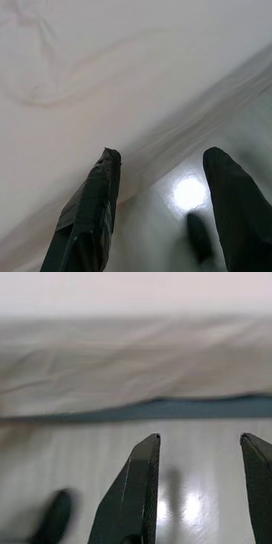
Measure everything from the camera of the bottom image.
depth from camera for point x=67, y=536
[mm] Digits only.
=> 709
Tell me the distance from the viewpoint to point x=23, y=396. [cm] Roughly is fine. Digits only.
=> 50
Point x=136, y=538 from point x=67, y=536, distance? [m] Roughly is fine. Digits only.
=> 0.71
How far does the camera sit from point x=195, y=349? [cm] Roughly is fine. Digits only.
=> 37
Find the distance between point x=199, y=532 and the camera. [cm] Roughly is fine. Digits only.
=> 65
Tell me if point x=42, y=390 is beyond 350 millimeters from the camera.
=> Yes
